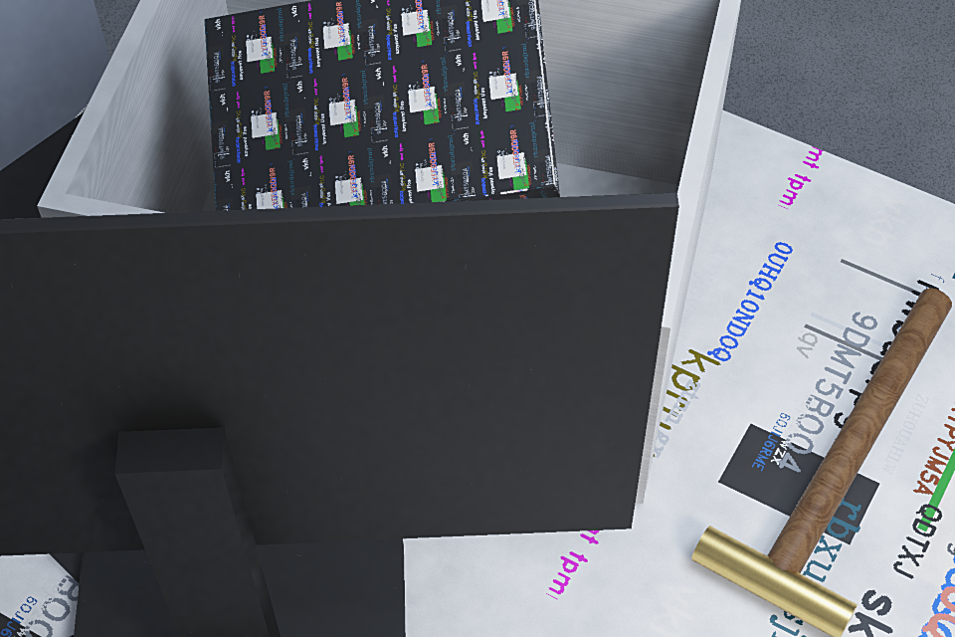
the book at (379, 104) to the hammer at (828, 488) straight line: 403 millimeters
far object point (740, 107) vs the hammer at (828, 488): point (740, 107)
spatial distance point (105, 427) to point (328, 600): 289 millimeters
the book at (379, 104) z-depth: 1068 millimeters
dist point (740, 107) to point (135, 630): 1341 millimeters
point (818, 487) depth value: 1122 millimeters
